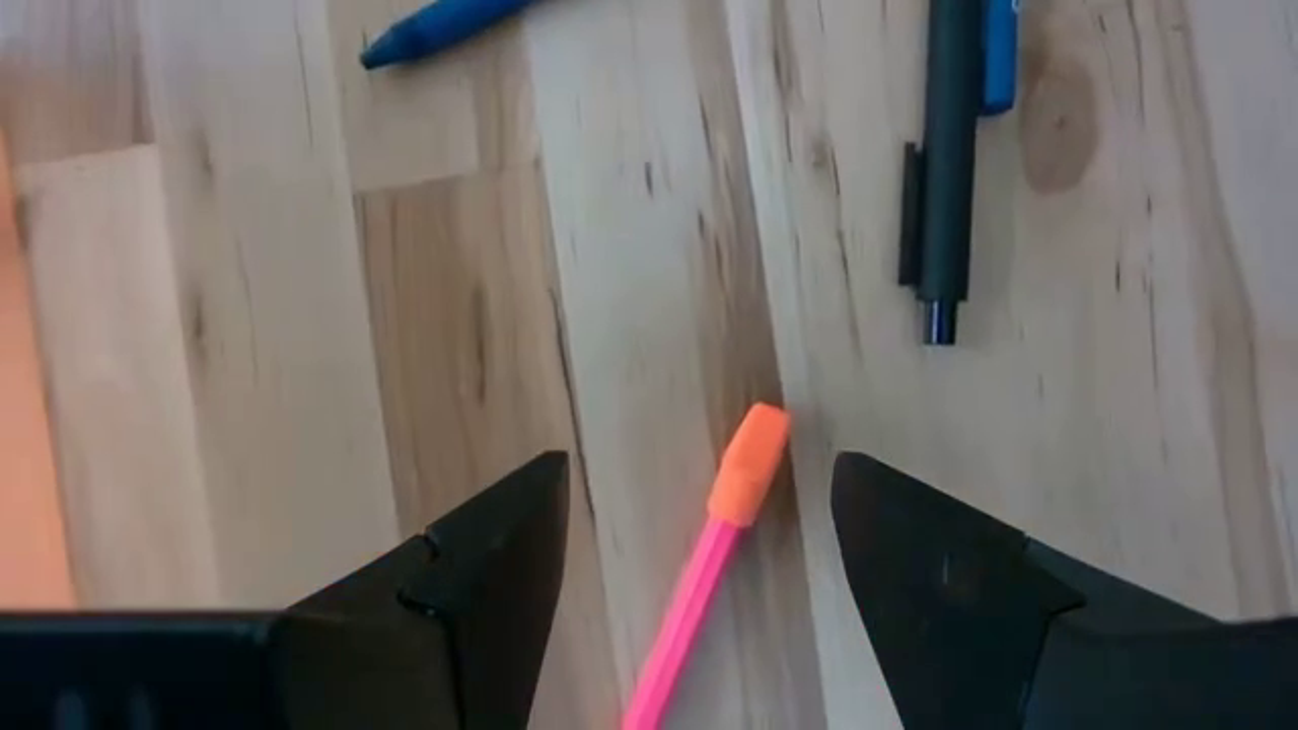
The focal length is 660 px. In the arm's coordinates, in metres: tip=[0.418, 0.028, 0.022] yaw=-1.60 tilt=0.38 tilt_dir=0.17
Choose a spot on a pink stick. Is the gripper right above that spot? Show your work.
Pink stick: at (700, 578)
Where the gripper would land: (713, 465)
Gap right in the picture ≈ -0.003 m
Gap up in the picture ≈ -0.024 m
Picture right, in the arm's axes = (cos(yaw), sin(yaw)) = (cos(-1.60), sin(-1.60)) = (-0.029, -1.000)
Picture up, in the arm's axes = (-sin(yaw), cos(yaw)) = (1.000, -0.029)
Move = gap right × picture right + gap up × picture up = -0.003 × (-0.029, -1.000) + (-0.024) × (1.000, -0.029) = (-0.024, 0.004) m
Goal = tip + move = (0.418, 0.028) + (-0.024, 0.004) = (0.394, 0.032) m
Distance to move = √((-0.024)² + 0.004²) = 0.024 m
Lined up (within 0.02 m)? 0.024 ≥ 0.02, so no
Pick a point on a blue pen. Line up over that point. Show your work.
Blue pen: at (426, 41)
Where the gripper would land: (713, 465)
Gap right in the picture ≈ -0.064 m
Gap up in the picture ≈ 0.093 m
Picture right, in the arm's axes = (cos(yaw), sin(yaw)) = (cos(-1.60), sin(-1.60)) = (-0.029, -1.000)
Picture up, in the arm's axes = (-sin(yaw), cos(yaw)) = (1.000, -0.029)
Move = gap right × picture right + gap up × picture up = -0.064 × (-0.029, -1.000) + 0.093 × (1.000, -0.029) = (0.095, 0.061) m
Goal = tip + move = (0.418, 0.028) + (0.095, 0.061) = (0.513, 0.089) m
Distance to move = √(0.095² + 0.061²) = 0.113 m
Lined up before moving (within 0.02 m)? 0.113 ≥ 0.02, so no
